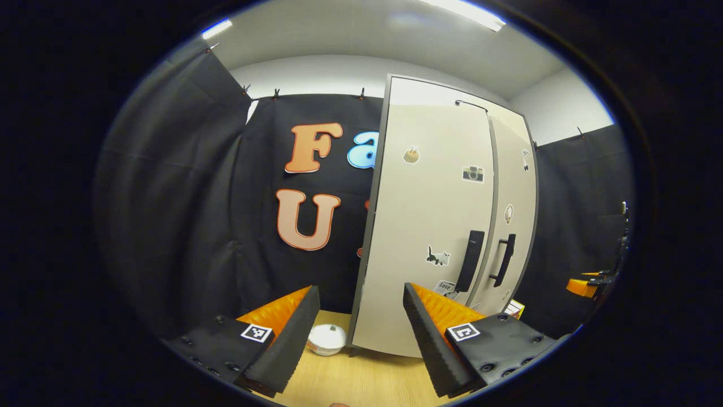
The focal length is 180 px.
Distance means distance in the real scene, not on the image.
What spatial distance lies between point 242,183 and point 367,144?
0.681 meters

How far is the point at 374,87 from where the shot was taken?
3.212 ft

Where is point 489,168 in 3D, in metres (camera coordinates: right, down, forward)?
(0.344, -0.114, 0.386)

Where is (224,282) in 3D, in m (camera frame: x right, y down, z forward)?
(-0.678, 0.434, 0.629)

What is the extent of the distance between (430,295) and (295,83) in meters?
1.457

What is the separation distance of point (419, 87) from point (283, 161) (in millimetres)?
728

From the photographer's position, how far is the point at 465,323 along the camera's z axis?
0.069 meters

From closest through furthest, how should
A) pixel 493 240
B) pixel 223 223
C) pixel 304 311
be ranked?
pixel 304 311, pixel 493 240, pixel 223 223

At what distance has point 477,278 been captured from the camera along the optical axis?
1.214 ft

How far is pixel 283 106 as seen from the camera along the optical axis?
0.850m

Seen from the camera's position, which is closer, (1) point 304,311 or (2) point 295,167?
(1) point 304,311

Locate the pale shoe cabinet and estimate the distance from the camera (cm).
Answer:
(428, 226), 39.3 cm

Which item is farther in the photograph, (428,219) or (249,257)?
(249,257)

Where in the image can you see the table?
(367, 384)

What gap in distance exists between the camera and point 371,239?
1.323 ft

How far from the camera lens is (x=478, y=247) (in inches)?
13.90

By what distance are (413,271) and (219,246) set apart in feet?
2.780

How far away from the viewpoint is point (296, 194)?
830 mm

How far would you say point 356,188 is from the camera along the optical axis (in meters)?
0.831
